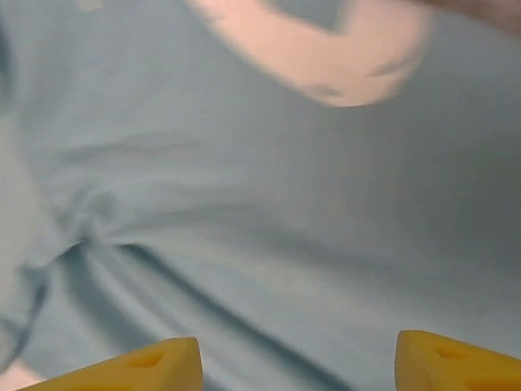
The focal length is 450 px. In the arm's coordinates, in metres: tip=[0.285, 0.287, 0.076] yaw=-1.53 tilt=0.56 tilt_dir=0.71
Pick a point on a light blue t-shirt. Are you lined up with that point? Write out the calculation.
Light blue t-shirt: at (292, 166)
Going straight down, the gripper lands at: (360, 292)
Error right in the image: about -0.021 m
Error up in the image: about 0.041 m
Image right, in the arm's axes = (cos(yaw), sin(yaw)) = (cos(-1.53), sin(-1.53)) = (0.041, -0.999)
Image up, in the arm's axes = (-sin(yaw), cos(yaw)) = (0.999, 0.041)
Move = error right * image right + error up * image up = -0.021 * (0.041, -0.999) + 0.041 * (0.999, 0.041) = (0.040, 0.023) m
Goal = tip + move = (0.285, 0.287) + (0.040, 0.023) = (0.325, 0.310) m
Distance to move = sqrt(0.040^2 + 0.023^2) = 0.046 m
Lined up (within 0.02 m)? 0.046 >= 0.02, so no
